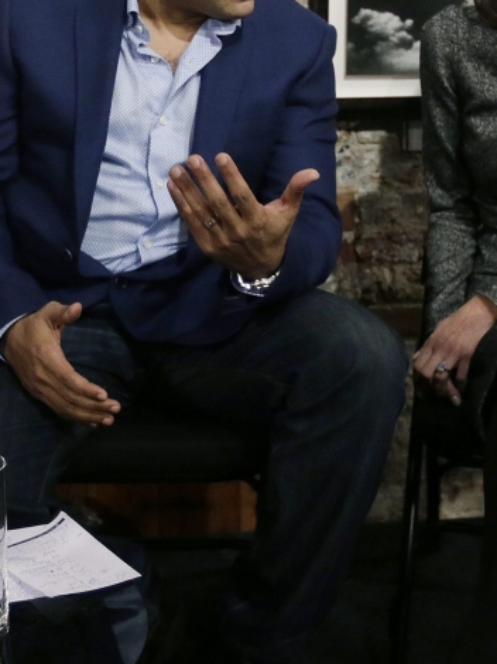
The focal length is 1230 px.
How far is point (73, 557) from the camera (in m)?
1.698
